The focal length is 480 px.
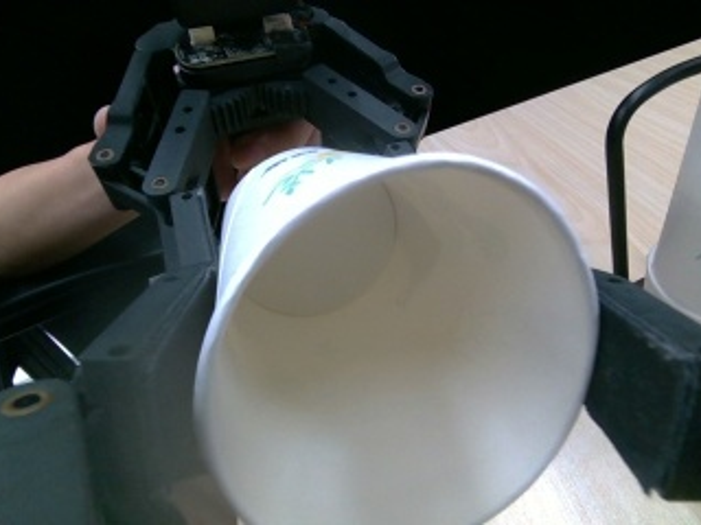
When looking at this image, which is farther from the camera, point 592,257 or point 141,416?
point 592,257

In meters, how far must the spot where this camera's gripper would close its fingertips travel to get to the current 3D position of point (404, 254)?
0.033

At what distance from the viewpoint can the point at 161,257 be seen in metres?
0.371

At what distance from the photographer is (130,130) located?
144mm

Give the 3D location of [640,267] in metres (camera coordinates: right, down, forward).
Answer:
(0.172, 0.003, 0.284)

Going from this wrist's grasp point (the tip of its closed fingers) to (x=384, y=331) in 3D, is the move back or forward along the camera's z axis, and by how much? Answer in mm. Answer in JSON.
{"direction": "forward", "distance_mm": 23}

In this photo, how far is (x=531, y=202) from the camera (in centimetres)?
7.8

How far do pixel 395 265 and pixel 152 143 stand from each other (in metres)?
0.089

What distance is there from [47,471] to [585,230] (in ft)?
1.094

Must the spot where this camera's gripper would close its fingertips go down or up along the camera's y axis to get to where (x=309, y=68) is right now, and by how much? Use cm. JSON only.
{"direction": "up", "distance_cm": 7.5}

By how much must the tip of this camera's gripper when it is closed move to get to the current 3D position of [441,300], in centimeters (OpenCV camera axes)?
(1.6, 0.3, 1.0)

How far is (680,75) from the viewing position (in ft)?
0.599

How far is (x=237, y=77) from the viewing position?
16.3 cm

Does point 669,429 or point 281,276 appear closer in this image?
point 669,429

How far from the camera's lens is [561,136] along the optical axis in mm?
422

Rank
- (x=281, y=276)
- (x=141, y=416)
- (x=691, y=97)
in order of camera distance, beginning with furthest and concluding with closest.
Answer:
1. (x=691, y=97)
2. (x=281, y=276)
3. (x=141, y=416)

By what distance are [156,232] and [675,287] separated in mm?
346

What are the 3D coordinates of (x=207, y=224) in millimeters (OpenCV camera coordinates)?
(-38, -10, 125)

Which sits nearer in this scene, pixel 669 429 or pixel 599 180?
pixel 669 429

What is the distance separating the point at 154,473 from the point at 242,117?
13.2 cm

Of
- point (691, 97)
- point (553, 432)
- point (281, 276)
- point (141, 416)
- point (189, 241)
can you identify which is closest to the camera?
point (141, 416)

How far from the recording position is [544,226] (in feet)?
0.264

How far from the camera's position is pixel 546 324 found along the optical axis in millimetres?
90

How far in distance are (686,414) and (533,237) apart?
0.035 metres

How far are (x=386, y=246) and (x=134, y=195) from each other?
76mm

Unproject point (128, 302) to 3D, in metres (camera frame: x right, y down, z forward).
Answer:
(-0.188, 0.034, 0.398)

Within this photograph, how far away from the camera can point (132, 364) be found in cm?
6.3
